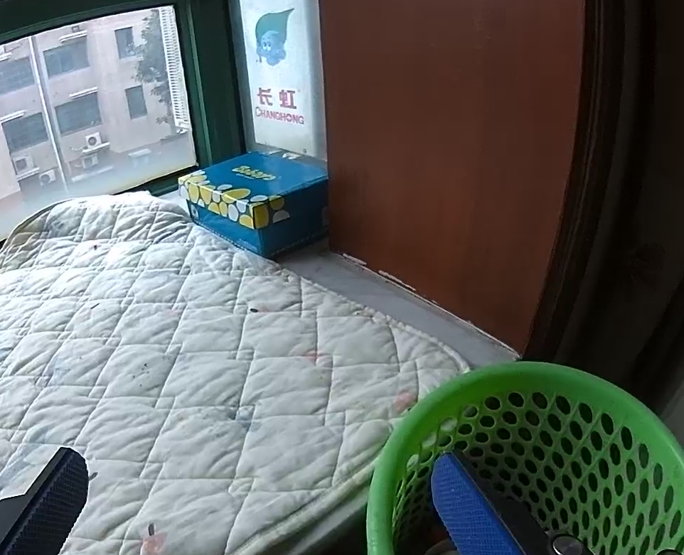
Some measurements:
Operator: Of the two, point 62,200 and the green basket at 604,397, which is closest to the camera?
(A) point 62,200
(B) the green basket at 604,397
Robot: B
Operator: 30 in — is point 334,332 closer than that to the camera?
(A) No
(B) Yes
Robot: B
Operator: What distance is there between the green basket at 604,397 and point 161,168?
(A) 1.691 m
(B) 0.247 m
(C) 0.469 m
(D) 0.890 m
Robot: D
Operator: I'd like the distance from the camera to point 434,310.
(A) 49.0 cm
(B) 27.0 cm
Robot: A
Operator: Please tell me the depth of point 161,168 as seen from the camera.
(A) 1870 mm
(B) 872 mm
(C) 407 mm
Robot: B
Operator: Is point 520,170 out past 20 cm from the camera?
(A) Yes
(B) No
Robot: A
